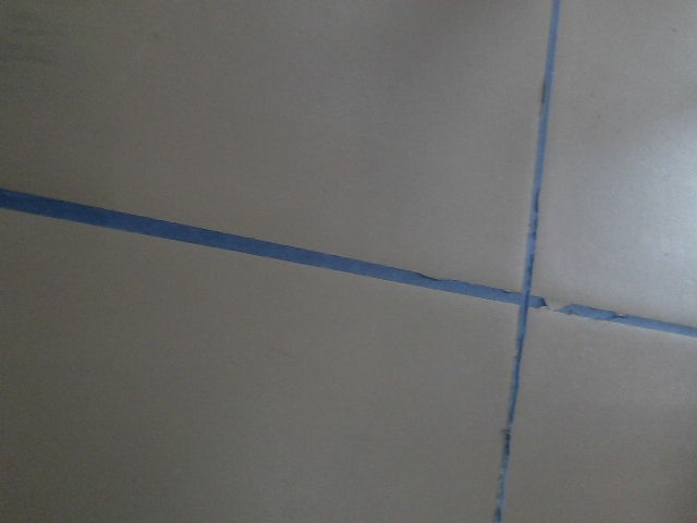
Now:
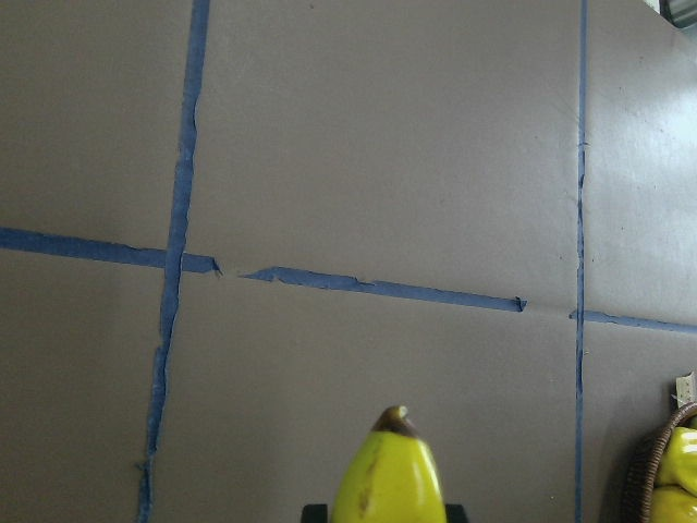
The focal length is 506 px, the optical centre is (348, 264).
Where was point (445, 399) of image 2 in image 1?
[662, 404]
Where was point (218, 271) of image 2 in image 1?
[545, 307]
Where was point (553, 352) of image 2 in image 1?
out of view
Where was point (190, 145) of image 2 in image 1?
[534, 222]
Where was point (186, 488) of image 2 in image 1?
[526, 448]
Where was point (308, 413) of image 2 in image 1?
[586, 406]
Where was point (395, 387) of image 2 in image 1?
[634, 392]
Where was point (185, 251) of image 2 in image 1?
[530, 293]
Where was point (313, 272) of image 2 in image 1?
[592, 308]
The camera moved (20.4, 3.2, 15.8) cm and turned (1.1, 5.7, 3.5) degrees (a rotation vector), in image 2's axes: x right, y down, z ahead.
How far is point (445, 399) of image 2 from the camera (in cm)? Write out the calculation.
Match in image 1: (662, 404)
Lens distortion: small
With the camera's turn undone = (662, 404) rotated by (-1.1, -5.7, -3.5) degrees = (605, 390)
Disparity in x = 605 - 445 = 160 px
Pixels from centre = 605 - 348 = 257 px
Depth = (focal length * move right - pixels from centre * move ahead) / disparity = (506 * 20.4 - 257 * 15.8) / 160 = (10322.4 - 4060.6) / 160 = 6261.8 / 160 = 39.1 cm
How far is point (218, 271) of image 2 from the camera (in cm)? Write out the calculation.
Match in image 1: (545, 307)
Lens distortion: small
With the camera's turn undone = (545, 307) rotated by (-1.1, -5.7, -3.5) degrees = (492, 305)
Disparity in x = 492 - 218 = 274 px
Pixels from centre = 492 - 348 = 144 px
Depth = (focal length * move right - pixels from centre * move ahead) / disparity = (506 * 20.4 - 144 * 15.8) / 274 = (10322.4 - 2275.2) / 274 = 8047.2 / 274 = 29.4 cm
